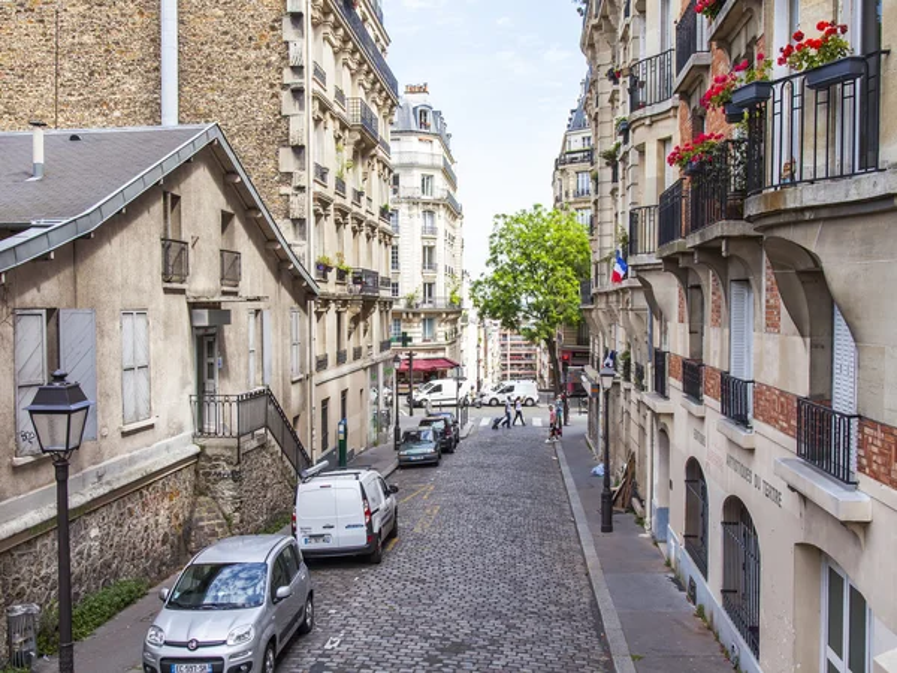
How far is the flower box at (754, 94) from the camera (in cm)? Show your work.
Opposite edges: (731, 102), (772, 86)
Real span ≈ 41.0 cm
Span in pixels = √((772 - 731)² + (102 - 86)²) = 44 px
Focal length ≈ 890 px
Depth = focal length · real span / span in pixels = 890 · 41.0 / 44 = 829.3 cm
